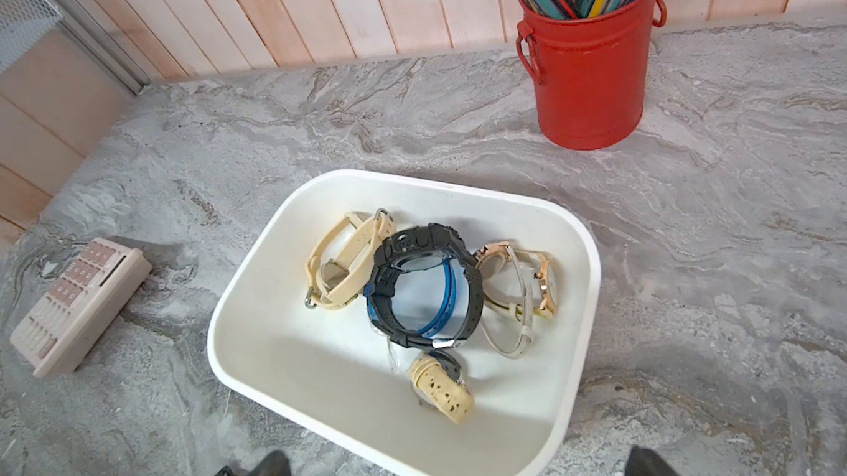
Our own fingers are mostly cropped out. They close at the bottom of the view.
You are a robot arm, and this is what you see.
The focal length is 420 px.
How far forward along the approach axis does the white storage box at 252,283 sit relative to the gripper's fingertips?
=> 20.3 cm
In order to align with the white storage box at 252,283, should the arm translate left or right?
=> Left
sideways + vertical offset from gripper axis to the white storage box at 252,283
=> Left by 16.1 cm; down by 8.2 cm
